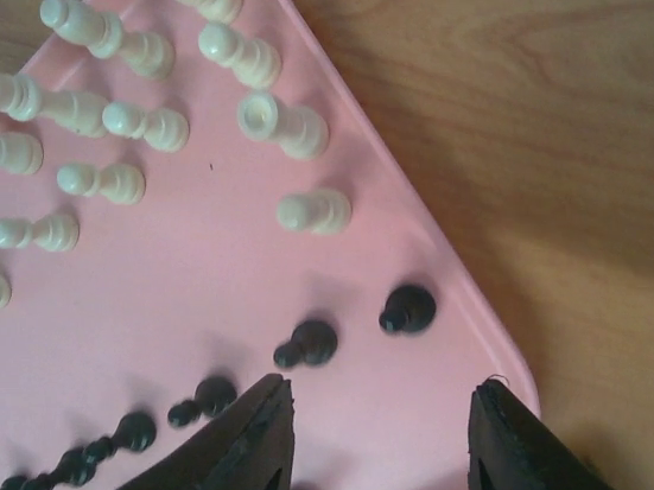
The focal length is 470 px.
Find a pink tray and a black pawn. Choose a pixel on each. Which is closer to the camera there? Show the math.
Pink tray: pixel (181, 286), depth ≈ 17.5 cm
Black pawn: pixel (312, 345), depth ≈ 14.6 cm
Compare the depths: 14.6 < 17.5
Closer: black pawn
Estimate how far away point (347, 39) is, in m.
0.153
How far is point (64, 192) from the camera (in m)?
0.194
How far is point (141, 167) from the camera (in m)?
0.180
